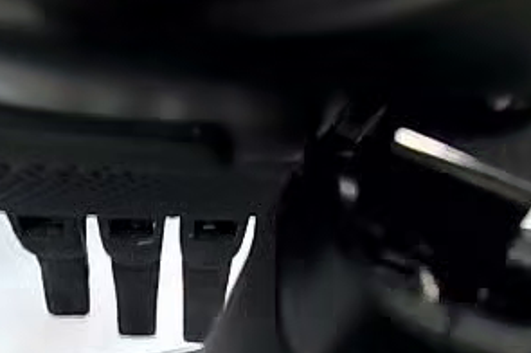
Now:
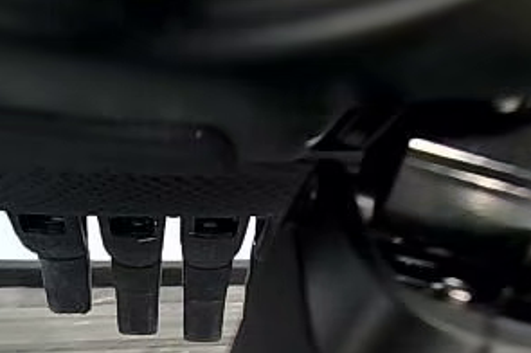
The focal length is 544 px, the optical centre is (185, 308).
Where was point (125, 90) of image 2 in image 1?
on the gripper
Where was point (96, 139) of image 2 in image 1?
on the gripper
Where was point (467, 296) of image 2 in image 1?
on the gripper
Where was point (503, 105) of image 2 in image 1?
on the gripper
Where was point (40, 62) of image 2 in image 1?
on the gripper
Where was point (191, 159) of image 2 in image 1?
on the gripper
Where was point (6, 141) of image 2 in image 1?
on the gripper
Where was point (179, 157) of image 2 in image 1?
on the gripper
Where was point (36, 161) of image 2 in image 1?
on the gripper
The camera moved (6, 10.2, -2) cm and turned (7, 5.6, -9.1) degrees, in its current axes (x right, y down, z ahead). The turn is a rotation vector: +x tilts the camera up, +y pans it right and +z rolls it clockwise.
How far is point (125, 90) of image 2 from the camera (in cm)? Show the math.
Same point in image 1: it moves with the camera, so can't triangulate
Depth: about 5.6 cm
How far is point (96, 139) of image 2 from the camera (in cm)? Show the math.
Same point in image 1: it moves with the camera, so can't triangulate
Depth: about 6.2 cm
